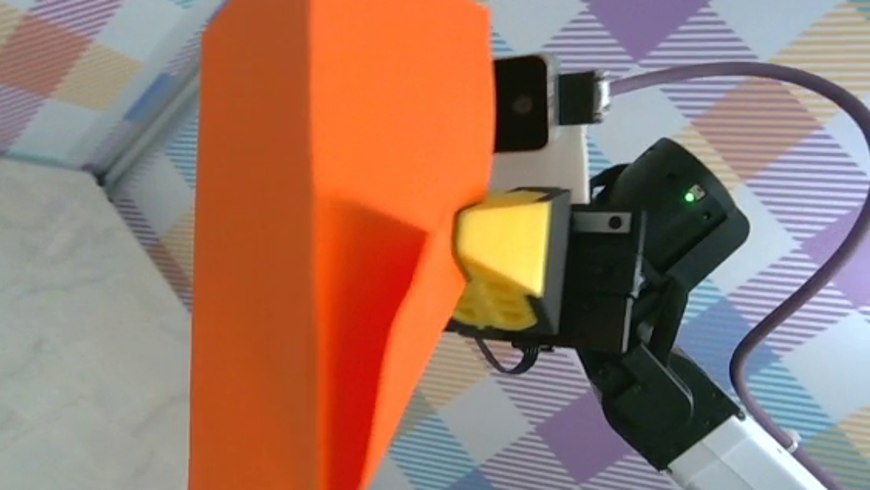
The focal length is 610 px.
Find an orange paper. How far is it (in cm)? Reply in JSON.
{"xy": [346, 136], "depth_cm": 16.7}
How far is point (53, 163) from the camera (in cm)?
80.5
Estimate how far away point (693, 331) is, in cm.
65.3
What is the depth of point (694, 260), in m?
0.328
